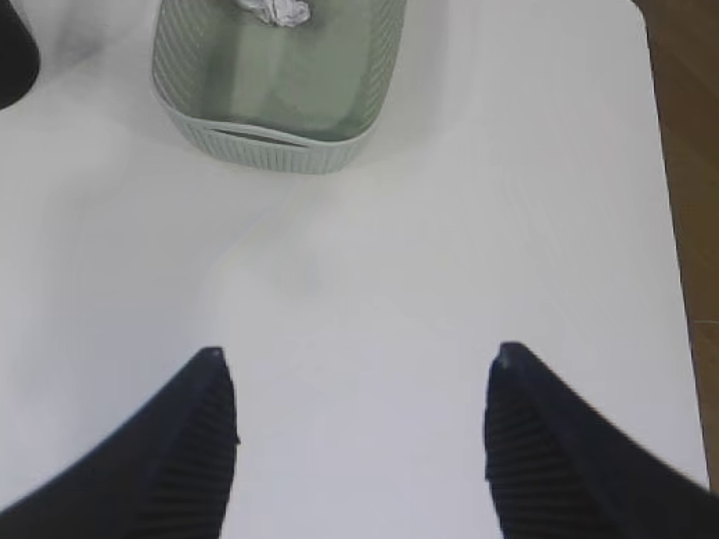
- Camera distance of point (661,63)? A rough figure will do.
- Its depth is about 135 centimeters.
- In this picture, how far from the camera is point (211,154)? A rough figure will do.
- Depth: 49 centimeters.
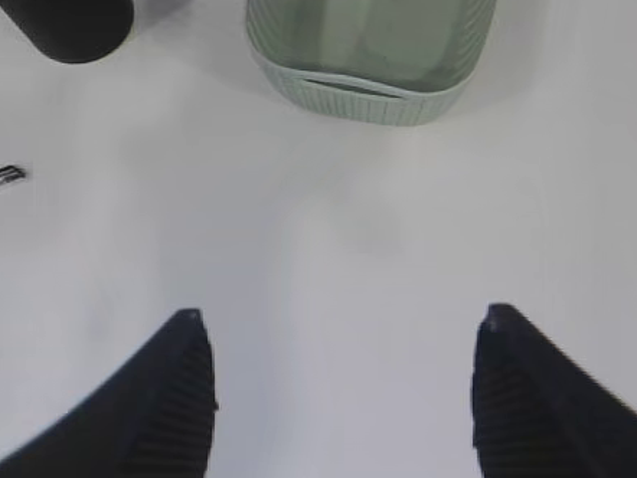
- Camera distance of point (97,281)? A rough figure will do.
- Its depth is about 48 centimeters.
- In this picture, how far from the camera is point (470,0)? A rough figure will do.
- Depth: 50 centimeters.
